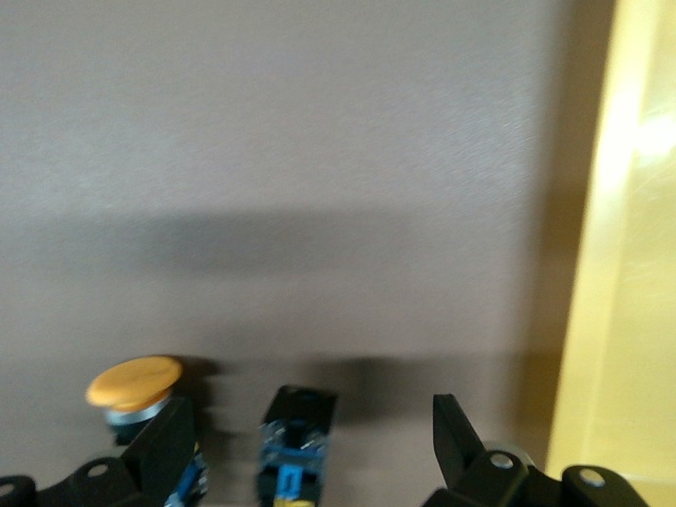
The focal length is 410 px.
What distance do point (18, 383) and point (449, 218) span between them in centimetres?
24.0

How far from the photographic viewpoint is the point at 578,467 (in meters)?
0.101

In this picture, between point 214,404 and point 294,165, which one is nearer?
point 294,165

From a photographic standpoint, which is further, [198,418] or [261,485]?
[198,418]

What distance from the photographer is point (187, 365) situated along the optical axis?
206 millimetres

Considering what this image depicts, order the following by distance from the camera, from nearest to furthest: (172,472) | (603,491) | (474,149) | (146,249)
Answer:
(603,491)
(172,472)
(474,149)
(146,249)

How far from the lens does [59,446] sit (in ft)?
0.723

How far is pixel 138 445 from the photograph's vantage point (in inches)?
4.58

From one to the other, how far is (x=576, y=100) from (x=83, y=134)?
0.729 ft

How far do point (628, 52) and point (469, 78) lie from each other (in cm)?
5.6

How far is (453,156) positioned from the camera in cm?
17.7

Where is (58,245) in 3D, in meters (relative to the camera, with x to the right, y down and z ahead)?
(-0.141, -0.005, 0.203)

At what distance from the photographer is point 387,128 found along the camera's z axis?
17.9 centimetres

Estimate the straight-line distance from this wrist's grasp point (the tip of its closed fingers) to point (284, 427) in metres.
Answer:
0.022

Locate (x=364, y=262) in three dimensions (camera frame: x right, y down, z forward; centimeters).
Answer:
(1.1, 0.3, 18.9)

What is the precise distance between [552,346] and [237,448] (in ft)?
0.535

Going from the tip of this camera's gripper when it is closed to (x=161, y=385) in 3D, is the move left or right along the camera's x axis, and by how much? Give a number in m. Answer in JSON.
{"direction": "left", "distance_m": 0.070}

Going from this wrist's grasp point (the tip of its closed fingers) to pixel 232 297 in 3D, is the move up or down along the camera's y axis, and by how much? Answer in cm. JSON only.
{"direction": "up", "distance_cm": 3.9}

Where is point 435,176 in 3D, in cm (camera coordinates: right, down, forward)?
(4.2, -3.4, 18.0)

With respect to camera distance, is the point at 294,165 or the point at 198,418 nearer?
the point at 294,165

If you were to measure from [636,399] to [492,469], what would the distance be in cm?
13.0

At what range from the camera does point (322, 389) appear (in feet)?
0.659

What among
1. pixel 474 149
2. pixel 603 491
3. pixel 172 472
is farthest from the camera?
pixel 474 149

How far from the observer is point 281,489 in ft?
0.574

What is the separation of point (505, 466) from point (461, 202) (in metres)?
0.110

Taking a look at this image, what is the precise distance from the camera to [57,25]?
0.187m

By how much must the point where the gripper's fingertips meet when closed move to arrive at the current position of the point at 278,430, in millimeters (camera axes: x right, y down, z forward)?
(-16, 15, 11)
